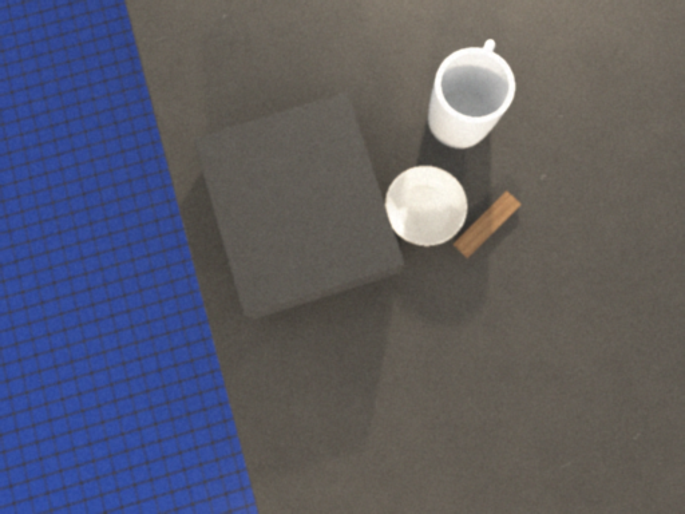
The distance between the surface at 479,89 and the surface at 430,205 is 14.7 cm.
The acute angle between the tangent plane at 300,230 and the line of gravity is 90 deg.
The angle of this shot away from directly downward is 9 deg.
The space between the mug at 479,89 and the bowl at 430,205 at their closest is 3.7 cm.
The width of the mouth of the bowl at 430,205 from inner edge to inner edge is 8.7 cm.
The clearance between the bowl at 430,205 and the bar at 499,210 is 1.3 cm.
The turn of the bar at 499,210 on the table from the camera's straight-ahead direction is 49 deg.
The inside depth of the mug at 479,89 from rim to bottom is 8.6 cm.
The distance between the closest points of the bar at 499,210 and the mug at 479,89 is 6.6 cm.
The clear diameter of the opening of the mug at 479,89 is 7.2 cm.
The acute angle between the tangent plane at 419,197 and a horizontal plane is 0 deg.
